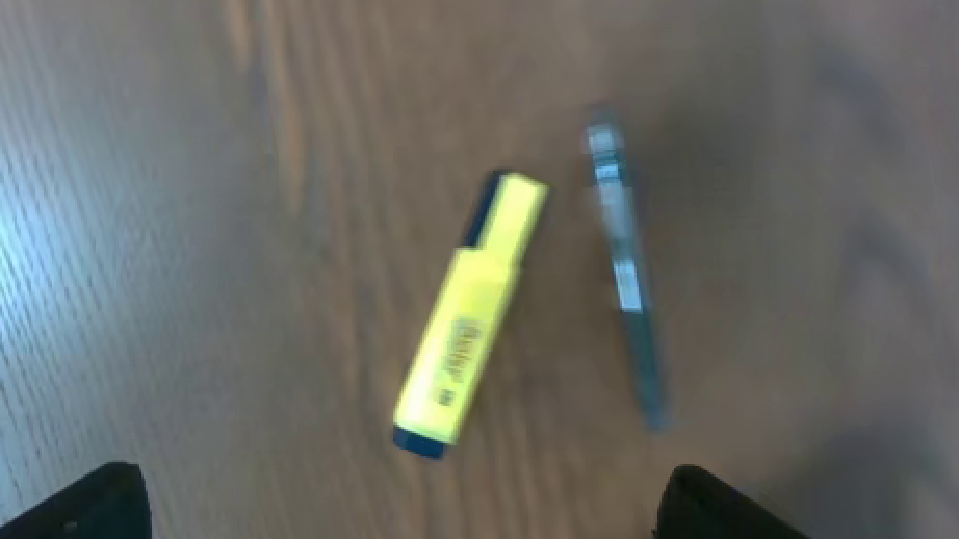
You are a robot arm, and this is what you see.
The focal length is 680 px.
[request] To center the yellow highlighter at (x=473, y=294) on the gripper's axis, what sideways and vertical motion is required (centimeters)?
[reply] Move 3.0cm to the right and 5.7cm down.
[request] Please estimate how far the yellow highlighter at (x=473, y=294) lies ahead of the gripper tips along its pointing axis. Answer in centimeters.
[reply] 16.6cm or so.
